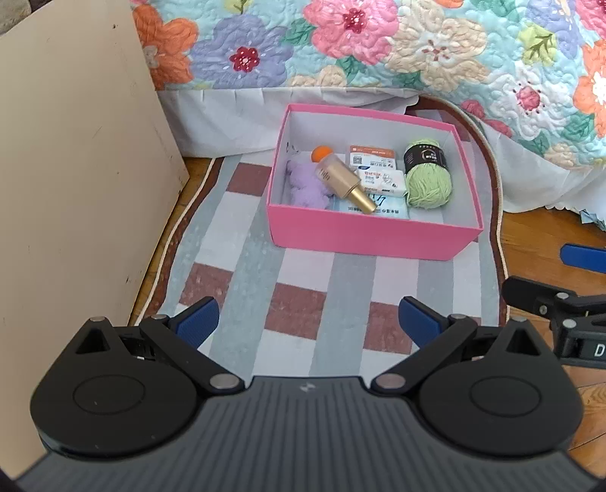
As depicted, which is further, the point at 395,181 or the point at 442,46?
the point at 395,181

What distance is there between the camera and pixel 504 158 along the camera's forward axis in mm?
397

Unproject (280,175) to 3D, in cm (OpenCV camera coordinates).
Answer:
(-3.8, -8.8, 41.2)

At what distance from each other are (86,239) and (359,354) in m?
0.366

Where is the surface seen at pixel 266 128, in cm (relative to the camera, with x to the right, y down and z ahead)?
(-7.1, -19.1, 48.1)

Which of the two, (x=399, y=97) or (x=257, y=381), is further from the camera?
(x=399, y=97)

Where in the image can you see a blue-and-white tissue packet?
(394,211)

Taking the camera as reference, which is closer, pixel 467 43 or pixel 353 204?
pixel 467 43

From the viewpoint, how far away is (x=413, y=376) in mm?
61

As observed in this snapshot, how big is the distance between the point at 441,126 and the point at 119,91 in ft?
1.558

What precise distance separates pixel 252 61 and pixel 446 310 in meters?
0.487

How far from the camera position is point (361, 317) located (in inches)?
14.52

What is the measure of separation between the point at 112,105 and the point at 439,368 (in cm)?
36.8

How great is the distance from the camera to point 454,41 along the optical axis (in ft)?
0.905

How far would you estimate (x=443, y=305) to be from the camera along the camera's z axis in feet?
1.239

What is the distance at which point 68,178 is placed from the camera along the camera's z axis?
0.210 m

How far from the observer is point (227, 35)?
0.332 metres

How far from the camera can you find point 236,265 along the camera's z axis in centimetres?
40.0
